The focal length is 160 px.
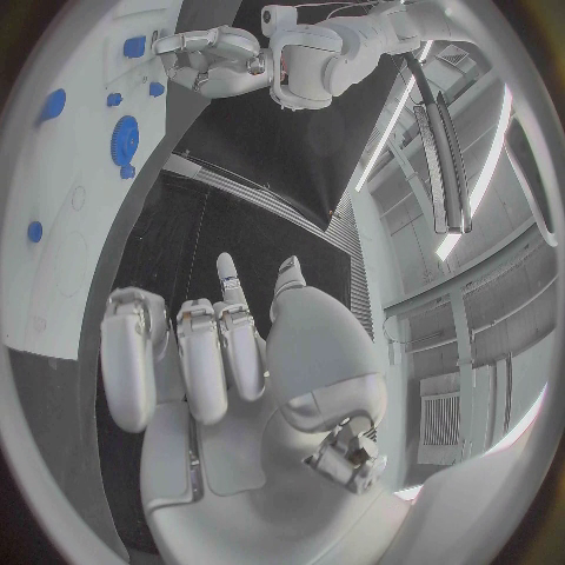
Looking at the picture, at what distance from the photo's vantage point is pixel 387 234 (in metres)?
2.186

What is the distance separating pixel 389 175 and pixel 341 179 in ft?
6.624

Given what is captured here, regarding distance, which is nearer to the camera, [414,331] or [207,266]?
[207,266]

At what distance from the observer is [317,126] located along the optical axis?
813 millimetres

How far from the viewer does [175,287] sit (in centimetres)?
62.8

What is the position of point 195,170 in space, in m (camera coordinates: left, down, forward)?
(0.506, -0.562, 0.821)

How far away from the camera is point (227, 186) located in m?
0.902

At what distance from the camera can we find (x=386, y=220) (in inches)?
88.56

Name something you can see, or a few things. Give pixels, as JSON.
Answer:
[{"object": "task board", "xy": [71, 236]}]

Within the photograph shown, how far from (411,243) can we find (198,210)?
2.673 metres

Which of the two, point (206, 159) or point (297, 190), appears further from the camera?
point (297, 190)

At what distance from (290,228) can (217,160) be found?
0.587 m

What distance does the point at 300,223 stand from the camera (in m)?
1.144

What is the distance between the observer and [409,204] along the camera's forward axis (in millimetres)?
1866

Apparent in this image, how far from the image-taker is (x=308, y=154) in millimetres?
926

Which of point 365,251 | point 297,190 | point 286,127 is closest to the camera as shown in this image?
point 286,127

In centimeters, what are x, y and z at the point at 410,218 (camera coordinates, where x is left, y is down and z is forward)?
(-204.6, -79.2, 186.1)

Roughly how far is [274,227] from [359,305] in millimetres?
945
